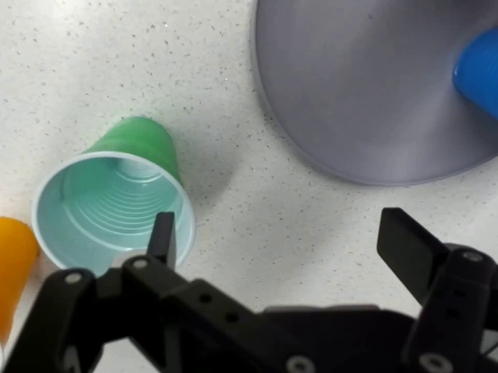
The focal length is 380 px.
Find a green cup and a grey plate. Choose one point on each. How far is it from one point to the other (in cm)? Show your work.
Green cup: pixel (105, 193), depth ~ 29.1 cm
Grey plate: pixel (356, 57), depth ~ 29.1 cm
Offset in the image plane ~ 21.9 cm
Depth offset = 29.1 - 29.1 = 0.0 cm
Total distance = sqrt(offset in the image plane**2 + depth offset**2) = sqrt(21.9**2 + 0.0**2) = 21.9 cm
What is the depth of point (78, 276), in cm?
10.7
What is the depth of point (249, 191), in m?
0.346
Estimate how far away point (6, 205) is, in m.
0.342
